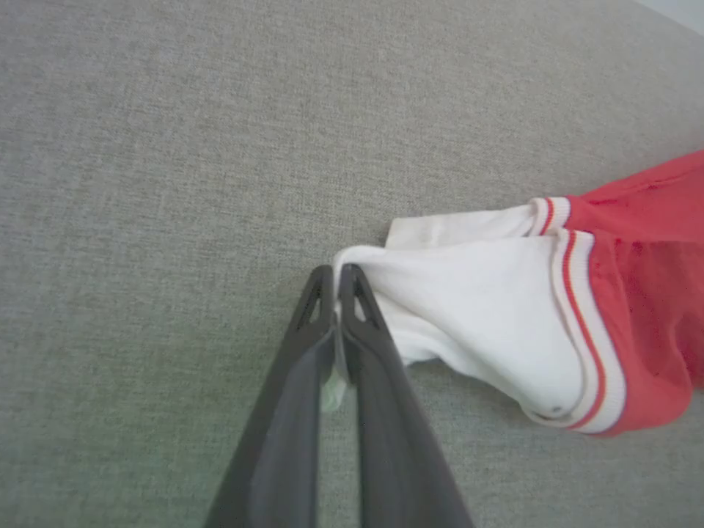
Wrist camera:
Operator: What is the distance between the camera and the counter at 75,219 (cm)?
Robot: It's about 11.3 cm away.
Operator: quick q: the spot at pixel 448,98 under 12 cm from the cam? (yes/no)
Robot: no
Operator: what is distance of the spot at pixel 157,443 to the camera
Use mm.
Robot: It's about 105 mm away.
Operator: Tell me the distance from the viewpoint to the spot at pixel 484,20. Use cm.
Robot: Roughly 22.2 cm.
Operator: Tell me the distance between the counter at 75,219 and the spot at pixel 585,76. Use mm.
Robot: About 293 mm.
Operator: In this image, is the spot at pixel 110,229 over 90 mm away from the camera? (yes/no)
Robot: yes
